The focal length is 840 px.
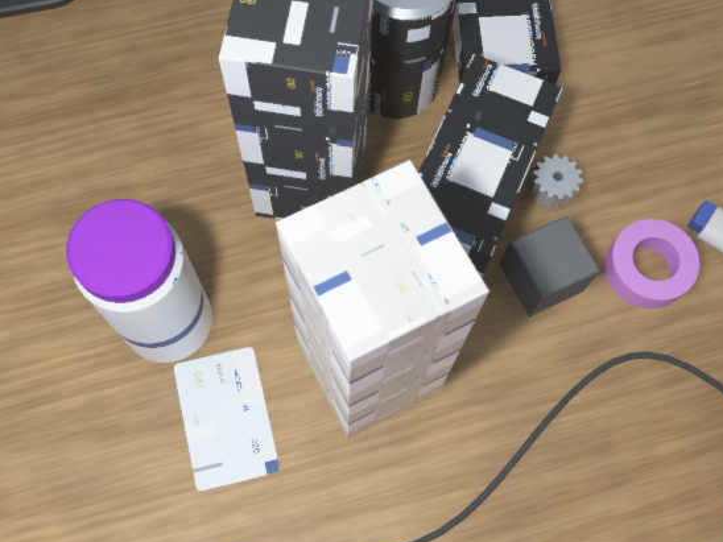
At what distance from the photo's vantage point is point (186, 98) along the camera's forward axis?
0.631m

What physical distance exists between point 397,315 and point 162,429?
0.246 metres

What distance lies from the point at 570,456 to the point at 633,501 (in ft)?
0.157

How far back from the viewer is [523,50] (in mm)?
618

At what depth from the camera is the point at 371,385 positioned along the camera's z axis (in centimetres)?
42.6

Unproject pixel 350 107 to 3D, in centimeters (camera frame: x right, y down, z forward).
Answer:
(-0.6, -8.5, 44.7)

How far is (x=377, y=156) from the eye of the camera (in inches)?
24.32

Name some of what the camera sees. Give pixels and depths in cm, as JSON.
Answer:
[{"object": "cube", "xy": [548, 265], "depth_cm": 54.4}, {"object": "box", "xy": [507, 24], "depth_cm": 62.6}]

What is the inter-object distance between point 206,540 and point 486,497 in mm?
178

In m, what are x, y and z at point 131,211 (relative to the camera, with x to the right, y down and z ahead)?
(-0.122, -0.031, 0.451)

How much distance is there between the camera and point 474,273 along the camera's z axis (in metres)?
0.371

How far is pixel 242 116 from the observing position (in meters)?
0.473

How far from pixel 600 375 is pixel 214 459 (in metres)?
0.262

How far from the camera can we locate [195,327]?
0.528 m

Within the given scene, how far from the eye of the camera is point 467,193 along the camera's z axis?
0.530 meters
